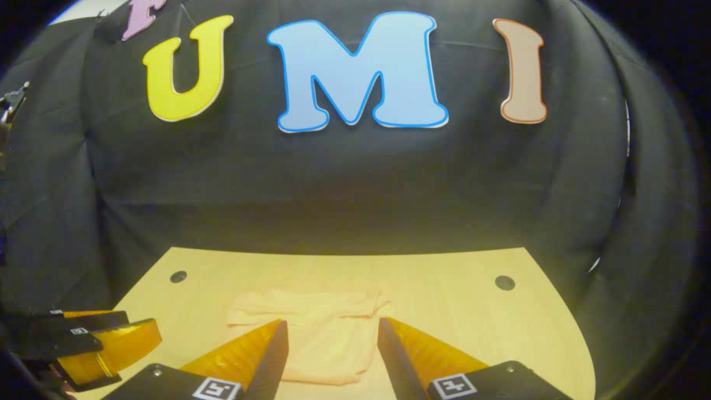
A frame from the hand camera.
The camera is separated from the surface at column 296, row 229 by 49.8 cm.
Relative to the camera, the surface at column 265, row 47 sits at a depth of 32.2 cm.
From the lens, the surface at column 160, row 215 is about 44.8 cm away.
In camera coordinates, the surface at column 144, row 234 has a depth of 46.5 cm.
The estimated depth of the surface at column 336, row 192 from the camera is 45.7 cm.
